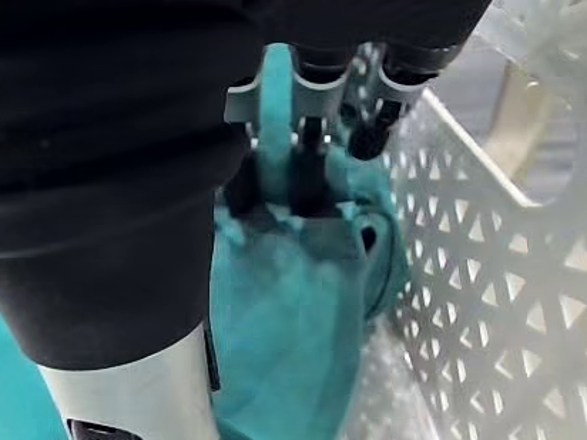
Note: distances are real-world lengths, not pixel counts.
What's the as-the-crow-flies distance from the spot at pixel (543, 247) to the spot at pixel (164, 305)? Around 0.096 metres.
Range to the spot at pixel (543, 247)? The spot at pixel (543, 247) sits about 0.113 metres away.
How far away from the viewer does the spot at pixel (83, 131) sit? That's 0.045 metres.
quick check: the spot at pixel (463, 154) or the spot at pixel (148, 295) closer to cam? The spot at pixel (148, 295) is in front.
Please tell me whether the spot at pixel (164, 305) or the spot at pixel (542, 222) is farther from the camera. Looks like the spot at pixel (542, 222).
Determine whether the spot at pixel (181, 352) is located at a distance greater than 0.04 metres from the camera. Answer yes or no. yes
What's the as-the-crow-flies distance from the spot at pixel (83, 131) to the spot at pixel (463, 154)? Best guess: 0.126 metres.
